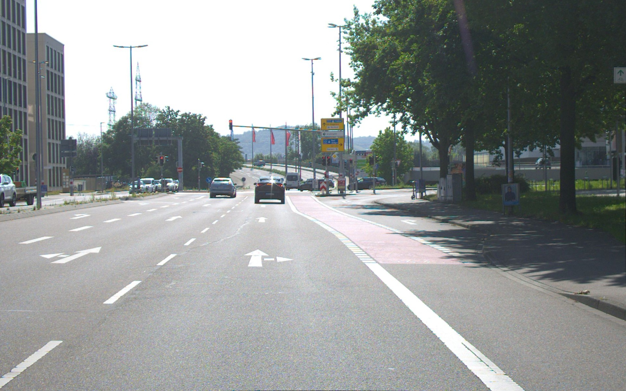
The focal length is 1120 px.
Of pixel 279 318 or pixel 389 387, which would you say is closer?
pixel 389 387

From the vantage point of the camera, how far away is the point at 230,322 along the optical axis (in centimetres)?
1177

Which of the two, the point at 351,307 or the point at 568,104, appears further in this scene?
the point at 568,104

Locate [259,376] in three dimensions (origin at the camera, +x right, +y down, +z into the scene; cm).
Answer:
(-40, 143, 868)

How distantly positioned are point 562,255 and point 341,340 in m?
11.7

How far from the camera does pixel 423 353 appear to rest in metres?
9.71

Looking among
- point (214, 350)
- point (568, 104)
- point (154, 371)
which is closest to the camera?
point (154, 371)

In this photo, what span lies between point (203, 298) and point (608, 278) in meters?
6.25

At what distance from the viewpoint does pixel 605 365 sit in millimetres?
9130

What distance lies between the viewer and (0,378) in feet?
27.8

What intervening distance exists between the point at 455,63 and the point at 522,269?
1835cm

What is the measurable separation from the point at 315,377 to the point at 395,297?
5.74 metres

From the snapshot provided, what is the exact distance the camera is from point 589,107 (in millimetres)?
41067

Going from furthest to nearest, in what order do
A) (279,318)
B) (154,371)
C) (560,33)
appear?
(560,33), (279,318), (154,371)

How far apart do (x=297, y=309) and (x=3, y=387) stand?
5.30 meters

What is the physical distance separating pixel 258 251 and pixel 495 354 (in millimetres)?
13912

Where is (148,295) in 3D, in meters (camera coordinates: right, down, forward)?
(-2.10, 1.34, 14.50)

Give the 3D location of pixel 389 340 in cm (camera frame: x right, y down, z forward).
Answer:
(74, 139, 1053)

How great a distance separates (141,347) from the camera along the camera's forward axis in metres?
10.1

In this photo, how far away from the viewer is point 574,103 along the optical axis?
39.6m

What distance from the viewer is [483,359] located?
31.0 feet

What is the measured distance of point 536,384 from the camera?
828 centimetres

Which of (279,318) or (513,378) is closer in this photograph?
(513,378)
